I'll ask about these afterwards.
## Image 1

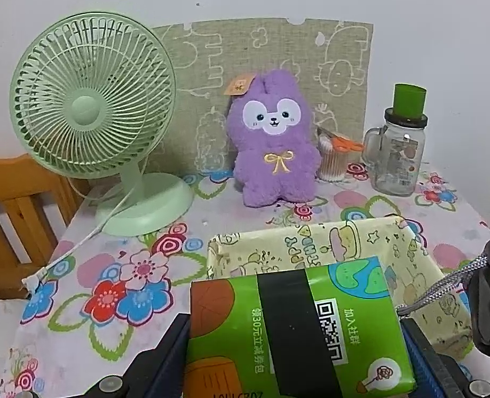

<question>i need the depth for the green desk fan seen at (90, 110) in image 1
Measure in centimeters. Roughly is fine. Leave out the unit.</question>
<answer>34</answer>
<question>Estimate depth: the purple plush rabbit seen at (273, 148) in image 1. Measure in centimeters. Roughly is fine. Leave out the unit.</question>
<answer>49</answer>
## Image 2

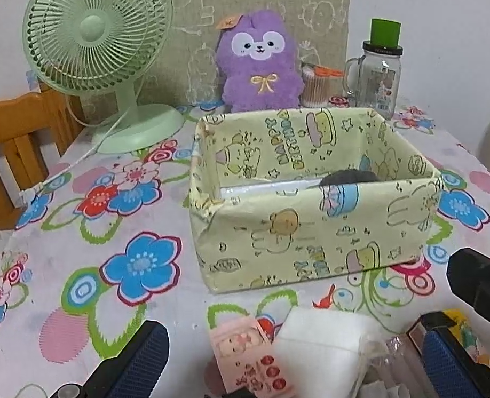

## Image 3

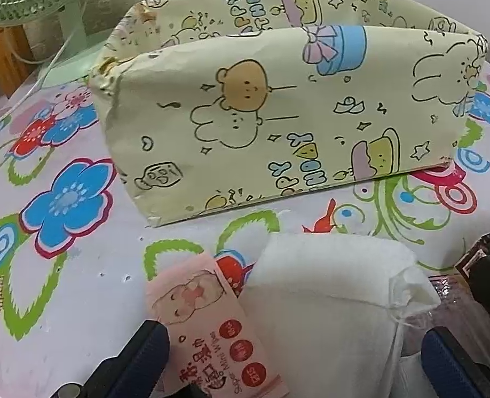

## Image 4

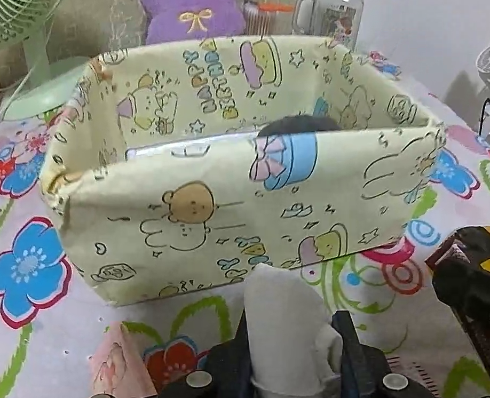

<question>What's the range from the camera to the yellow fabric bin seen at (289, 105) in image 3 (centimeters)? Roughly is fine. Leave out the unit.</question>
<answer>14</answer>
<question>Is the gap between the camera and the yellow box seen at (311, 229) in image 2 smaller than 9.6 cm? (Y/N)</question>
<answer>N</answer>
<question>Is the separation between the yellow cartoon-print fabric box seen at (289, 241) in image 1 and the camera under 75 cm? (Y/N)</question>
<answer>Y</answer>
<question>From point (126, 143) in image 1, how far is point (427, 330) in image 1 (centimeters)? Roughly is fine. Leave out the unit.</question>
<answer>38</answer>
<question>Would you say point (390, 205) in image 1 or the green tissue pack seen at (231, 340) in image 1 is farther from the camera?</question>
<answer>point (390, 205) in image 1</answer>
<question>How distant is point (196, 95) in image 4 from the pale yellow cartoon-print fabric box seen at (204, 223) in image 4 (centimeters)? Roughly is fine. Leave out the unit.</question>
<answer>15</answer>
